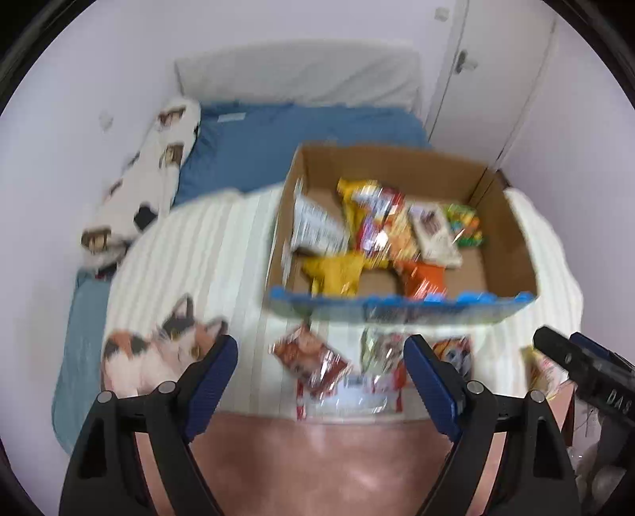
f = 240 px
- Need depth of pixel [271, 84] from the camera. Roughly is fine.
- Roughly 134 centimetres.
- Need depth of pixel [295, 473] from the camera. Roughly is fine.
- Roughly 26 centimetres.
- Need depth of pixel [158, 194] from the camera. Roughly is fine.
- Roughly 92 centimetres.
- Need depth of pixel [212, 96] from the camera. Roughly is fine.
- Roughly 132 centimetres.
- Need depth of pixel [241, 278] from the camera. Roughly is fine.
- Roughly 37 centimetres.
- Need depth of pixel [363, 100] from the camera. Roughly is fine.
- Roughly 149 centimetres.
